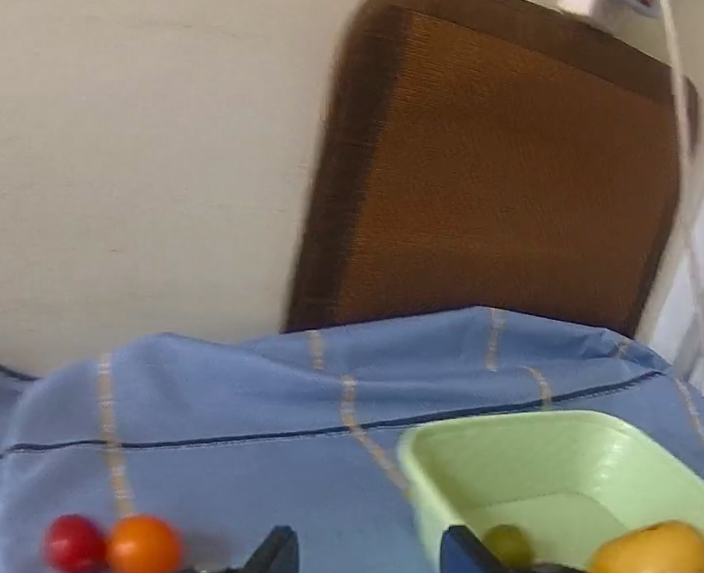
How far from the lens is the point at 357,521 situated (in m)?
0.296

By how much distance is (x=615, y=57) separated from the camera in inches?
16.73

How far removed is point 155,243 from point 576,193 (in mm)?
326

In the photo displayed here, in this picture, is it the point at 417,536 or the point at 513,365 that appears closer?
the point at 417,536

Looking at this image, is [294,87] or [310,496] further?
[294,87]

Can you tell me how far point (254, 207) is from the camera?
402 mm

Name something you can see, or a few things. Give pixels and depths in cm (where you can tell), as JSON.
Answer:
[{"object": "red tomato", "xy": [73, 542], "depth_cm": 21.7}, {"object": "big yellow fruit", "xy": [652, 557], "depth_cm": 21.9}, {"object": "green tomato", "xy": [505, 542]}, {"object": "cloth", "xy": [199, 425], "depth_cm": 35.2}, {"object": "light green tray", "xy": [438, 483]}]

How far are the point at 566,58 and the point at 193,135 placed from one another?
0.869 ft

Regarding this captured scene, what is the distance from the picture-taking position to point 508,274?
1.589 feet

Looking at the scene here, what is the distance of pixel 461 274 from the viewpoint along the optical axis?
0.466 metres

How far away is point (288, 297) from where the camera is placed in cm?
42.8

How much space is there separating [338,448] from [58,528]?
18.0cm

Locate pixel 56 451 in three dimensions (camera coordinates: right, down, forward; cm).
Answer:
(-16.0, 8.2, 29.4)

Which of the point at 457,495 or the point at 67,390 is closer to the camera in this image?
the point at 457,495

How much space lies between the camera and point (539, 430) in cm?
33.0

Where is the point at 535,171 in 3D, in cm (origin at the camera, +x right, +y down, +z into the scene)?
(13.7, -9.1, 44.9)

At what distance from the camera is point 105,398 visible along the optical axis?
0.340 meters

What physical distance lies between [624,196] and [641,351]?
0.494 feet
